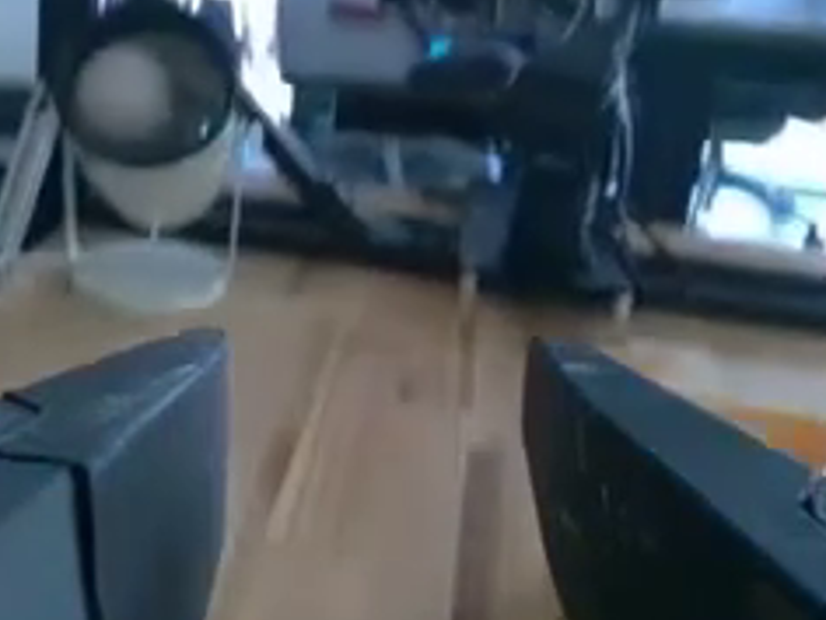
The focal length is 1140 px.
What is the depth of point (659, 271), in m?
0.816
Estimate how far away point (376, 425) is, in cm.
62.1
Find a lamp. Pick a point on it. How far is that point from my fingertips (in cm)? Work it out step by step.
Where the fingertips would meet: pixel (396, 376), depth ≈ 10.9 cm
Lamp: pixel (141, 89), depth ≈ 67.9 cm
Ahead = object depth - fingertip depth = 67.9 - 10.9 = 57.0 cm
Right of the fingertips ≈ -9.7 cm
Down from the fingertips ≈ -7.4 cm
Straight-line distance = √(ahead² + right² + down²) = √(57.0² + (-9.7)² + (-7.4)²) = 58.3 cm
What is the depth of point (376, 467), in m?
0.584
